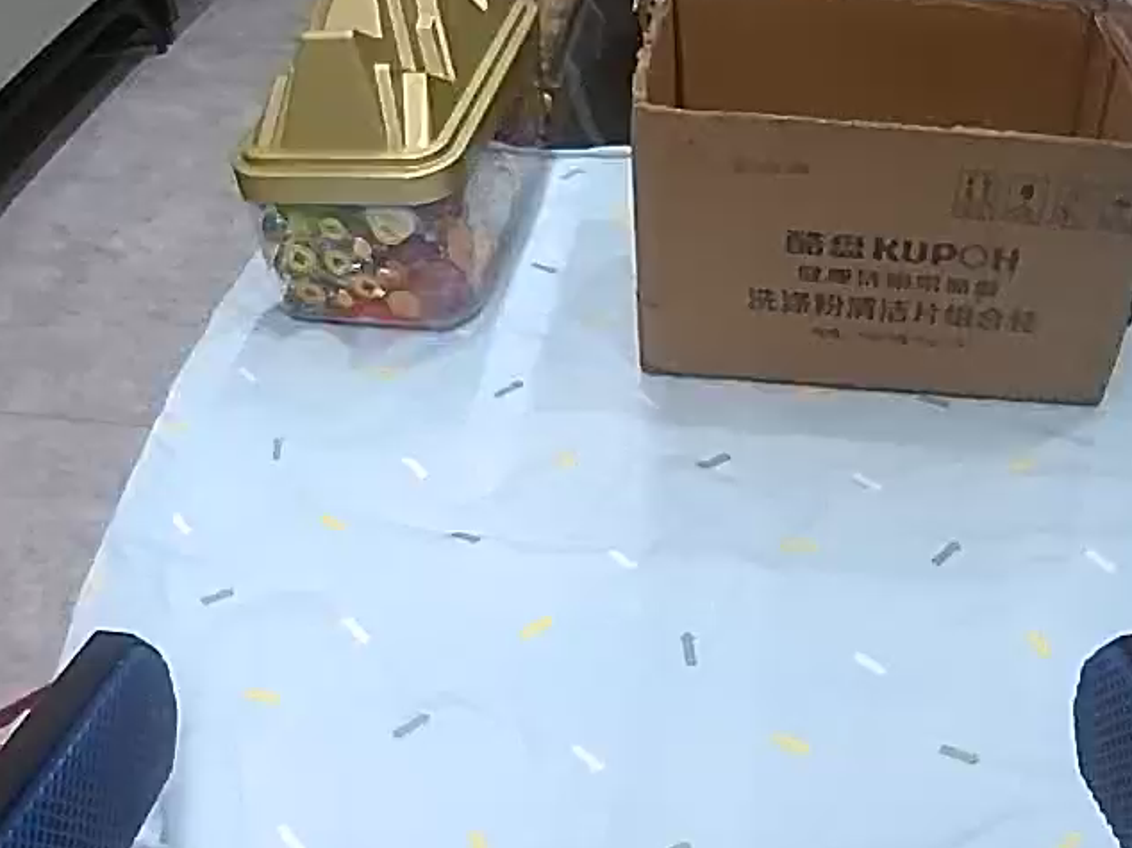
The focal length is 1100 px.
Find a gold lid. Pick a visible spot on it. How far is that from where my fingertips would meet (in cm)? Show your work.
Where the fingertips would meet: at (623, 615), depth ≈ 13.1 cm
Gold lid: at (404, 63), depth ≈ 54.4 cm
Ahead = object depth - fingertip depth = 54.4 - 13.1 = 41.3 cm
Right of the fingertips ≈ -11.3 cm
Down from the fingertips ≈ -17.1 cm
Distance = √(ahead² + right² + down²) = √(41.3² + (-11.3)² + (-17.1)²) = 46.1 cm
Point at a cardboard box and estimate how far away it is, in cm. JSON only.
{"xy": [881, 184], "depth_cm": 45.1}
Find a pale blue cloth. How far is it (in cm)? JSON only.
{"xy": [632, 732], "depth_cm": 39.8}
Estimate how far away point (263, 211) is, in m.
0.553
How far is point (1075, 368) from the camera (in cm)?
49.8
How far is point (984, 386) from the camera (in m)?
0.517
